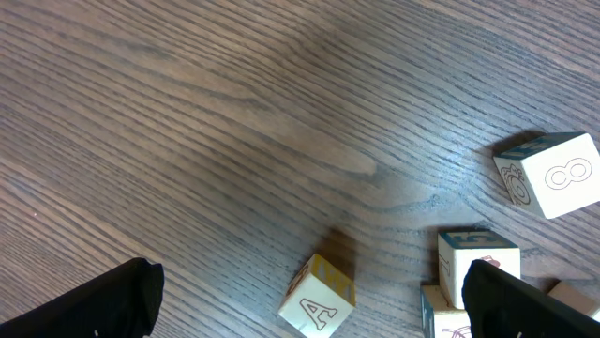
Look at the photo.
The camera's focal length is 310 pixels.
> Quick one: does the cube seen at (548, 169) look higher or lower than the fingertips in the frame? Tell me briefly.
In the frame, the cube seen at (548, 169) appears higher than the fingertips.
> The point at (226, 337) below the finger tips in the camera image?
Yes.
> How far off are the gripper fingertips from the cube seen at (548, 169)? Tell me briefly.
Around 12.6 cm, I'd say.
